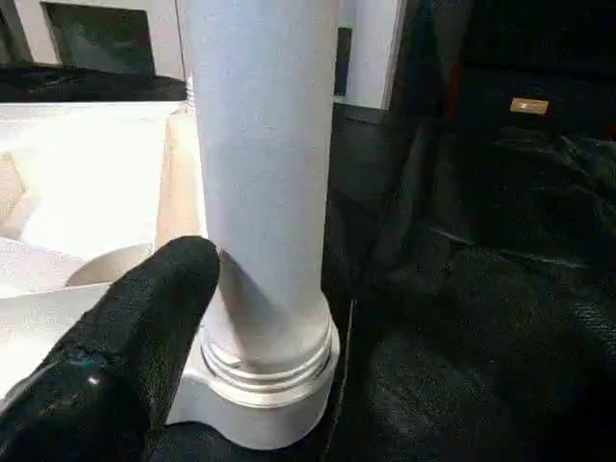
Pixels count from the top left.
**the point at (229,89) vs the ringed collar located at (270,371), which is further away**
The ringed collar located at (270,371)

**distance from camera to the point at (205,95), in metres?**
0.093 metres

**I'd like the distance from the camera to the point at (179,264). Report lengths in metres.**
0.088 metres

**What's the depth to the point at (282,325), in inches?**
5.0 inches

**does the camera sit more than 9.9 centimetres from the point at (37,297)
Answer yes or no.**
Yes

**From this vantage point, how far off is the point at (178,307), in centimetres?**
8.3 centimetres

